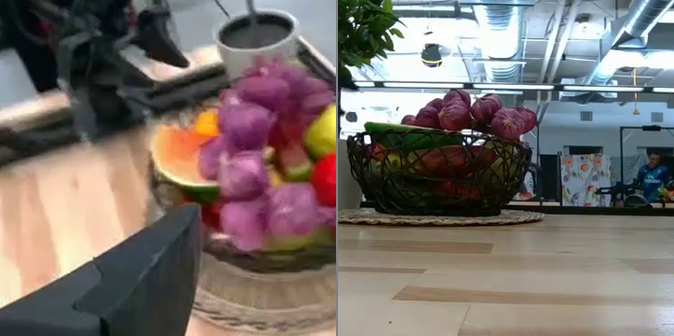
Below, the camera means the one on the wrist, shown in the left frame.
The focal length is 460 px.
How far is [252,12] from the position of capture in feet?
2.32

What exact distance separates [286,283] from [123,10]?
1.331 ft

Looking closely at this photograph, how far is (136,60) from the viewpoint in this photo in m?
0.75

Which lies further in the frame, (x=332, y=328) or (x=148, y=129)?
(x=148, y=129)

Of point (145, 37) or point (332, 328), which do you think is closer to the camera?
point (332, 328)

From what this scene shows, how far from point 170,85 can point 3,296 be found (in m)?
0.42

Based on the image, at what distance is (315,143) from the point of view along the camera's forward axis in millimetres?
539

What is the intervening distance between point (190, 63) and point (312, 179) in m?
0.44

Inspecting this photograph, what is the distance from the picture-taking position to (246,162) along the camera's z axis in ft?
1.44

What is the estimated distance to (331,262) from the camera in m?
0.53

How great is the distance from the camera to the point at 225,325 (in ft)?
1.74

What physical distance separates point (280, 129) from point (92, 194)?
0.31m

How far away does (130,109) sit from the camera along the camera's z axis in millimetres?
809

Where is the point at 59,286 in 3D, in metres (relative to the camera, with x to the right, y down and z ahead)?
(-0.015, 0.017, 0.072)

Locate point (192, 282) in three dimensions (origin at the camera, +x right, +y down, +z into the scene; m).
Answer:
(0.005, 0.024, 0.098)

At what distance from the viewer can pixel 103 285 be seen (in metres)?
0.07

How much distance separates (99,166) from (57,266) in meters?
0.18

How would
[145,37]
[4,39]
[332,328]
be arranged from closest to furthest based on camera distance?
[332,328] < [145,37] < [4,39]

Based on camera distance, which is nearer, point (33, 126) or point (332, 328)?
point (332, 328)

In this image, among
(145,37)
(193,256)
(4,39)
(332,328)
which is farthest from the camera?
(4,39)

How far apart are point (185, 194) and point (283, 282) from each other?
6.21 inches

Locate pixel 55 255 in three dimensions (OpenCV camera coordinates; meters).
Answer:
(-0.141, 0.112, 0.651)

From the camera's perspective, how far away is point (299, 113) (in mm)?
543
